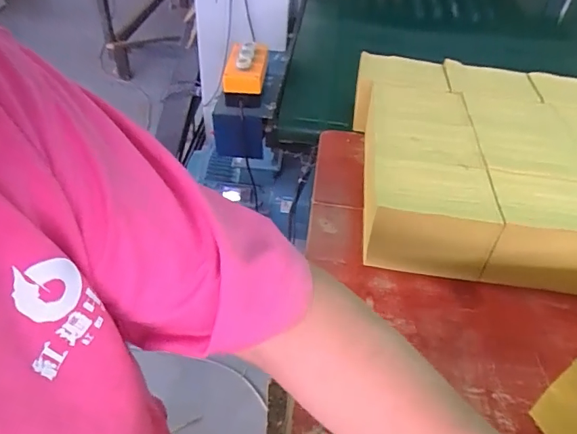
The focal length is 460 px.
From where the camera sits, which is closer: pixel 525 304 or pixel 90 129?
pixel 90 129

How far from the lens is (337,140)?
2.878 ft

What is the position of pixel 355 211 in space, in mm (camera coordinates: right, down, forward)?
(109, -9, 750)

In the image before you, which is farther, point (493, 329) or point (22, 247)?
point (493, 329)

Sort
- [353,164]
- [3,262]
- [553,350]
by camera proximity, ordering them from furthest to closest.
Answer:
[353,164] → [553,350] → [3,262]

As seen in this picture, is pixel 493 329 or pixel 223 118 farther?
pixel 223 118

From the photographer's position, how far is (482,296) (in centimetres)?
63.3

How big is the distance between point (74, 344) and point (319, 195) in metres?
0.578

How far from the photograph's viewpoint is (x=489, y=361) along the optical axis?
555 mm

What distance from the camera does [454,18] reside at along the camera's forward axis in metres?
1.940

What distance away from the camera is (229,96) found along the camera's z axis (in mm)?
853

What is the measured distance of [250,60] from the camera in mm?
850

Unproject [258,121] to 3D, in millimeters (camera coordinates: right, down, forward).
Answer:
(-57, -181, 874)

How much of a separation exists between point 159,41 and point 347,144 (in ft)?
5.658

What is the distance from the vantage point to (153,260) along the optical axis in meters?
0.240

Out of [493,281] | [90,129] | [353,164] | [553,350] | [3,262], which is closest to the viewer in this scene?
[3,262]

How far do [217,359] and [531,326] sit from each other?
3.365ft

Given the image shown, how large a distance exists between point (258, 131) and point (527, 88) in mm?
496

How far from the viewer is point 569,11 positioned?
2.101 meters

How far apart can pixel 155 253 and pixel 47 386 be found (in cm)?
7.6

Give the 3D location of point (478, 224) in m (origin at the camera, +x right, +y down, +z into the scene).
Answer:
(0.236, 0.009, 0.573)

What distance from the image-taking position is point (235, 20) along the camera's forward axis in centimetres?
135.1

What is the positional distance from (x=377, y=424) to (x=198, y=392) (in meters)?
1.206
